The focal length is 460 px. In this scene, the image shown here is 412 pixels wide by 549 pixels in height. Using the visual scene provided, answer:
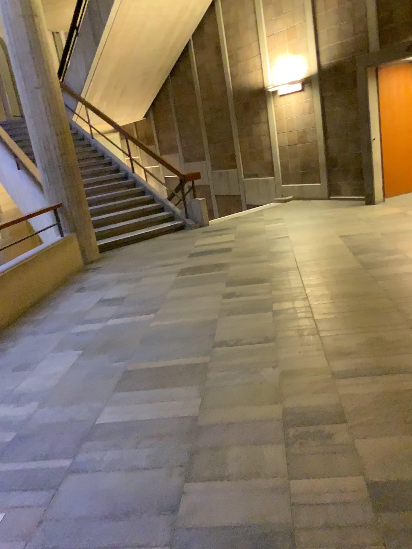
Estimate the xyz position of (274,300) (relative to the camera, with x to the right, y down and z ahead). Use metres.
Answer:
(0.60, 0.27, 3.94)

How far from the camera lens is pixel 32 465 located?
229cm

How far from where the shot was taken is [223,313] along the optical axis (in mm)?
3850

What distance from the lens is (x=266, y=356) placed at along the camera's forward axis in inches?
118

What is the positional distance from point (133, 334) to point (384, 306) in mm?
1971

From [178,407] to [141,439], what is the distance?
308mm

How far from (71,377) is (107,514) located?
1.40 m

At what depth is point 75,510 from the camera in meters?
1.94

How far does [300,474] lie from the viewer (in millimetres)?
1917

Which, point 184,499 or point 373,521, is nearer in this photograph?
point 373,521

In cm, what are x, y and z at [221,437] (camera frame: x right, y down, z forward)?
(8, 83, 224)

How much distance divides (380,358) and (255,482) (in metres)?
1.20

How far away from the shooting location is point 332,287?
157 inches

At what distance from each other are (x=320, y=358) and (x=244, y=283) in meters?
1.76

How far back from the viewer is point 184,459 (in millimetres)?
2131

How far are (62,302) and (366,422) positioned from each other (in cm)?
362

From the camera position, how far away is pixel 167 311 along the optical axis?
4.11 m

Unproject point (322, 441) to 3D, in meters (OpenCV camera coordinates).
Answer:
(0.54, 0.80, 2.09)

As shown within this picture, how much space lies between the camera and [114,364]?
325 centimetres
